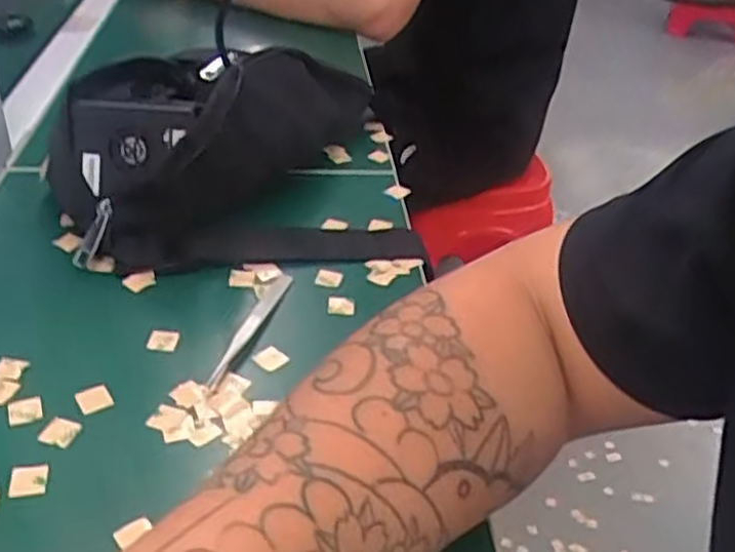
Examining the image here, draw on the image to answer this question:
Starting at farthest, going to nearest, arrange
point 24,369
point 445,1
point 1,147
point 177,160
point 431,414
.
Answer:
point 445,1
point 1,147
point 177,160
point 24,369
point 431,414

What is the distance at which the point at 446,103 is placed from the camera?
1.052 m

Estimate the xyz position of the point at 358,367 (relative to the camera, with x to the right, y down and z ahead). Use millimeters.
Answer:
(-4, 36, 299)

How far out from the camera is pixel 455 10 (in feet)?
3.170

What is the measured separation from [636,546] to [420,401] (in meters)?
1.072

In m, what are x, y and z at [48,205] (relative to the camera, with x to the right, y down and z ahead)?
(-0.220, -0.049, 0.507)

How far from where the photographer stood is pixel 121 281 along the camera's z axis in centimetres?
45.9

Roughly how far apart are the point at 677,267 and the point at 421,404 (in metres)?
0.104

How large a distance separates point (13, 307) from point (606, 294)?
31.5 centimetres

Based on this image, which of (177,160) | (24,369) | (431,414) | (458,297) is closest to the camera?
(431,414)

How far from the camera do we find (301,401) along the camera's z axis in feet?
0.957

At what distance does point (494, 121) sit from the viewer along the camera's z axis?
115.0cm

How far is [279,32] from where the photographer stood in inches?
38.25

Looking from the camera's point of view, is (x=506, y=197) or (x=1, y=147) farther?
(x=506, y=197)

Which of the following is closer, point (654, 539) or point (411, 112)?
point (411, 112)

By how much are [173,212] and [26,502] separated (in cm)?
20.7

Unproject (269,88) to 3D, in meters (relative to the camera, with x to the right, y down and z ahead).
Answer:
(-0.075, -0.143, 0.570)

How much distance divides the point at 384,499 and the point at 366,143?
42.4 cm

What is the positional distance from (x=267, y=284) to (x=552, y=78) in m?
0.902

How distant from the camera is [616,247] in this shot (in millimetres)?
302

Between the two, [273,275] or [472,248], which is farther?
[472,248]

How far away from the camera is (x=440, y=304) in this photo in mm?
324

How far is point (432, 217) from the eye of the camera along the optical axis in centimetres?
122.8
